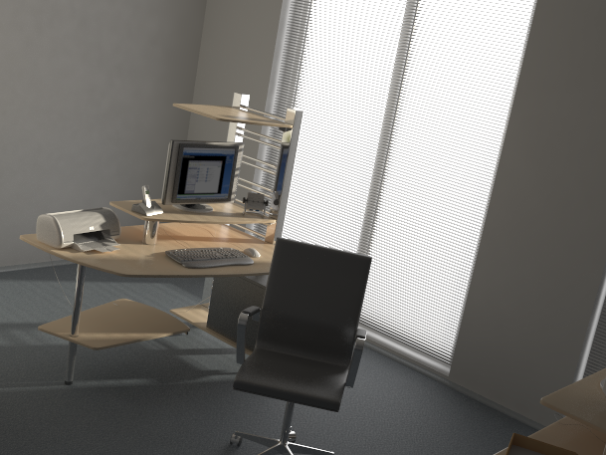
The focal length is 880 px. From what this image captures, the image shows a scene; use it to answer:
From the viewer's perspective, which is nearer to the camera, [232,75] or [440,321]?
[440,321]

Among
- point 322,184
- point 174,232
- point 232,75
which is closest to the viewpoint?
point 174,232

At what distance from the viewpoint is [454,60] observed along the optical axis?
5544 millimetres

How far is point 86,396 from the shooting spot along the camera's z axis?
4.67m

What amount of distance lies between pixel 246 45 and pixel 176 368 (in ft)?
8.74

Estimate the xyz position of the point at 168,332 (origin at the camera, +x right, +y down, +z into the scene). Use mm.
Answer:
(-754, 588, 4983)

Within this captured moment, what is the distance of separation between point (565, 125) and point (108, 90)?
330cm

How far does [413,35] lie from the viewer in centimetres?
574

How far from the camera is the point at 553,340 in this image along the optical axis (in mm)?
5145

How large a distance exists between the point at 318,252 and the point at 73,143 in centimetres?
278

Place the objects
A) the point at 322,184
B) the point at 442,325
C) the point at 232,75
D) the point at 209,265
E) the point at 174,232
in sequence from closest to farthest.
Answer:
1. the point at 209,265
2. the point at 174,232
3. the point at 442,325
4. the point at 322,184
5. the point at 232,75

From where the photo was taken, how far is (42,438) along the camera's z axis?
4.19 m

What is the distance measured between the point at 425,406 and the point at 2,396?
2392 millimetres

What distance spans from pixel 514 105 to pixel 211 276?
2.08m

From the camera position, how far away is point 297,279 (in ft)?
14.3

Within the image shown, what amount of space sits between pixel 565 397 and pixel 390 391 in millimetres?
2059

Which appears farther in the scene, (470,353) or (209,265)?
(470,353)

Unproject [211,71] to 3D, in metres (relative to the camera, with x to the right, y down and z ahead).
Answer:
(-0.71, -1.22, 6.94)

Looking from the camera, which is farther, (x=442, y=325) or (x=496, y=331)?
(x=442, y=325)

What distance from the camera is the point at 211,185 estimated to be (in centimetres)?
525

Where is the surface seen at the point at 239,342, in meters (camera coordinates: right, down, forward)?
(-0.29, 0.53, 4.06)

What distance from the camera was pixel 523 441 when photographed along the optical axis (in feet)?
10.2

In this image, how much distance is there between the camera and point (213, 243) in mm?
5223
